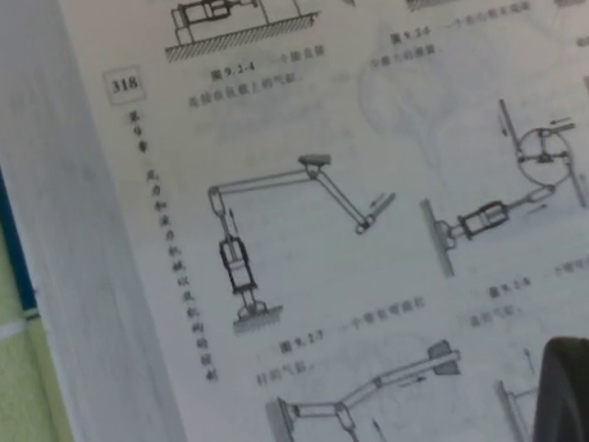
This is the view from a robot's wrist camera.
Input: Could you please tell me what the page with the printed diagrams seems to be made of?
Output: It seems to be made of paper.
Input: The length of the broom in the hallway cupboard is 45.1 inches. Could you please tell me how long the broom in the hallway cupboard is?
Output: 45.1 inches
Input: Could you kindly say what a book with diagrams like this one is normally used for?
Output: Reading and learning
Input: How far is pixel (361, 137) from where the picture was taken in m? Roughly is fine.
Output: From where the picture was taken, pixel (361, 137) is about 0.21 m away.
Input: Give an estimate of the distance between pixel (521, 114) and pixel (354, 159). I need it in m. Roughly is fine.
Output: The actual distance between pixel (521, 114) and pixel (354, 159) is close to 0.05 m.
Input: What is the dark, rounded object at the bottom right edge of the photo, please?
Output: A gripper finger
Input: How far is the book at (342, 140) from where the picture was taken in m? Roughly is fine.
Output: The depth at the book at (342, 140) is 0.21 m.
